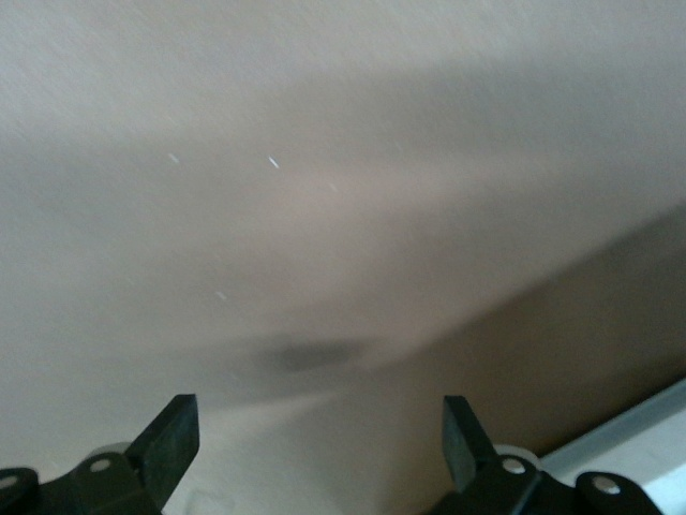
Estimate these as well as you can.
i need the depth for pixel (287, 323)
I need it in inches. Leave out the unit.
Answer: 7.3
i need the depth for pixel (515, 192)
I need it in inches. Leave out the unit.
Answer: 6.9
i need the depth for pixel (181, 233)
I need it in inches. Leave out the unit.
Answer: 6.4
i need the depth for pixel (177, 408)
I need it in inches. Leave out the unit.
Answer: 5.4
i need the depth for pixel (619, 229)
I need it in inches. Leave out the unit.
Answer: 7.5
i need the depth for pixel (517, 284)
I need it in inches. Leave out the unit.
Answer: 7.6
